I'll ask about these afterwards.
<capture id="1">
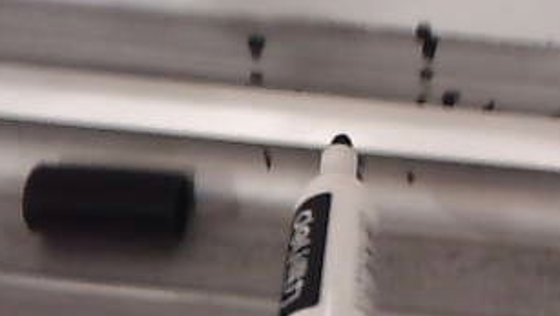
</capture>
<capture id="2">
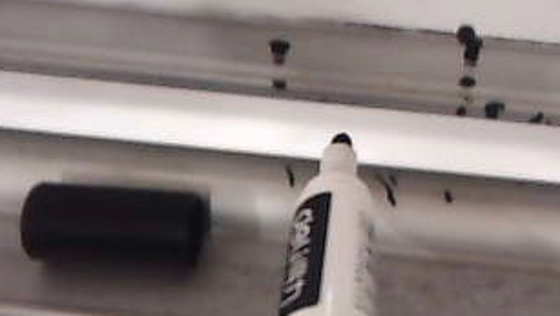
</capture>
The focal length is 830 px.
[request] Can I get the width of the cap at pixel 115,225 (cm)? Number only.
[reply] 1.4
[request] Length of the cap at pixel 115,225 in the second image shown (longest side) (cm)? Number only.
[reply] 3.5
